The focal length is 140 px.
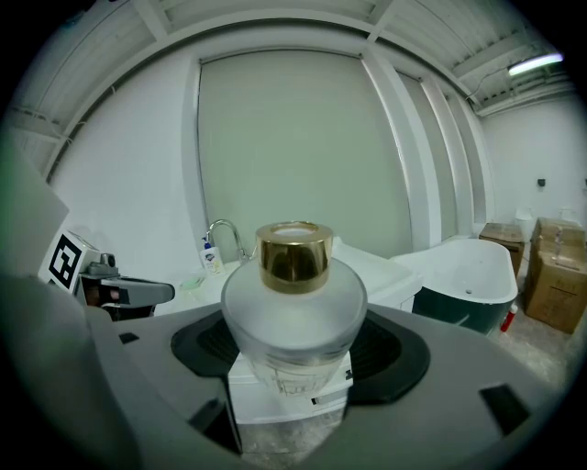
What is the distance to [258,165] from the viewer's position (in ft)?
2.609

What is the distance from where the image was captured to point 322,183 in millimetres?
866

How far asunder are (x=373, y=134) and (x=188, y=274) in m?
1.617

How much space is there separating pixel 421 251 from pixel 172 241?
1.628 metres

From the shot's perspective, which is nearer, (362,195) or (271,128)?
(271,128)

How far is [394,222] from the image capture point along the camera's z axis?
99.0 cm

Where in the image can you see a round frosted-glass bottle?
[294,312]

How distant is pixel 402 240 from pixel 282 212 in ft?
3.391

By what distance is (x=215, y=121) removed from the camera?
2.348ft

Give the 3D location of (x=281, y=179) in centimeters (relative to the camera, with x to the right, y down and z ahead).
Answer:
(-8.7, -33.5, 82.5)

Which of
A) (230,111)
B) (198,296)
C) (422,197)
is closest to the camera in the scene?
(198,296)

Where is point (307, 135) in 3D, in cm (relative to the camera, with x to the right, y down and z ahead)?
(8.4, -66.1, 82.0)

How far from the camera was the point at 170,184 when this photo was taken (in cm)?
58.4

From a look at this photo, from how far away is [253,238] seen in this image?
0.830m

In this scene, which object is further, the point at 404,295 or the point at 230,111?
the point at 230,111

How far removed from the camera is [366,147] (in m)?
0.892

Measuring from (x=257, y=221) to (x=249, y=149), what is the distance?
46.7cm

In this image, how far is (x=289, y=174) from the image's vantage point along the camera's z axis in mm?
829
